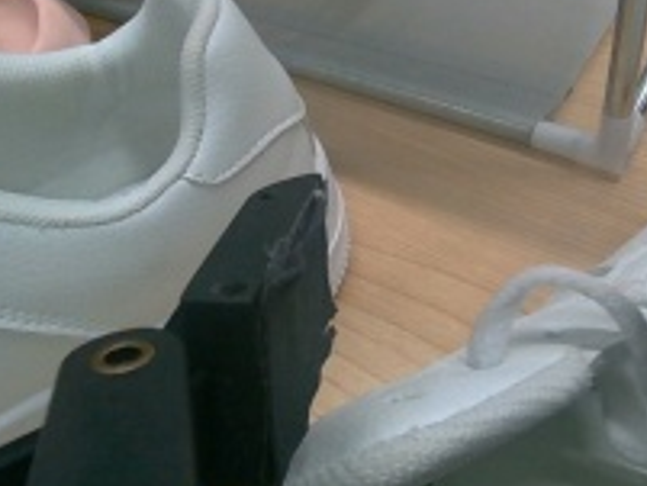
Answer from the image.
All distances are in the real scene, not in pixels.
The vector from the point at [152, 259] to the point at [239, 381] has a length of 10.5 cm.
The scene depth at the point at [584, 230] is 22.9 cm.
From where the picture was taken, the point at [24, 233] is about 16.4 cm away.
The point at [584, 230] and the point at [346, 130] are 10.5 cm apart.
